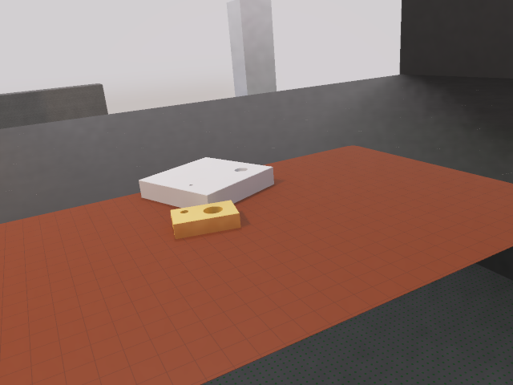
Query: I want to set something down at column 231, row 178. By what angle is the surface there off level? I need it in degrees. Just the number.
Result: 0
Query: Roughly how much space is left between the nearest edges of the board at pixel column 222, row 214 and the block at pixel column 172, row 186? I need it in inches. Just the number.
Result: 0.3
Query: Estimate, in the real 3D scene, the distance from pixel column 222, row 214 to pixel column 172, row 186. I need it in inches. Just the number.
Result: 3.9
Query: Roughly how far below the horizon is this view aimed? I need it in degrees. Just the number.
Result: 19
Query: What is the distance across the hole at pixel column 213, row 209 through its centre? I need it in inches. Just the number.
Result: 0.8
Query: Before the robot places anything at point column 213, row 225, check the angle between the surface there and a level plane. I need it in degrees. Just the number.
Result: 90
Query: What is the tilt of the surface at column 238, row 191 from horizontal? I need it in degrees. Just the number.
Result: 90
